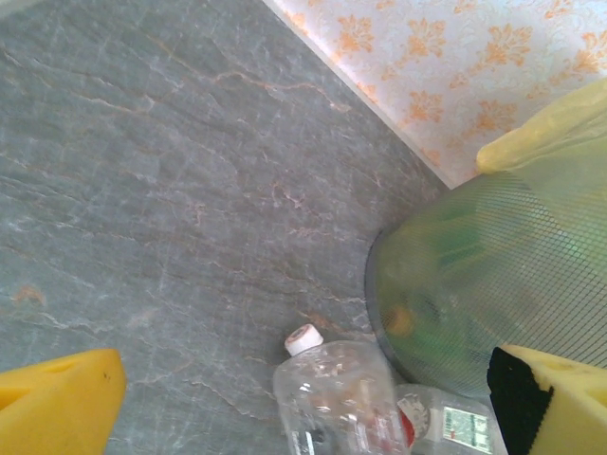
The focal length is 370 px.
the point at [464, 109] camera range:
20 inches
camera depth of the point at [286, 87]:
18 inches
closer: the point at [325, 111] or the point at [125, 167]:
the point at [125, 167]
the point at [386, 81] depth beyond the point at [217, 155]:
6 inches
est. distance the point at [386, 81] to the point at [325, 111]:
5 inches
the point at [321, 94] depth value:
19 inches
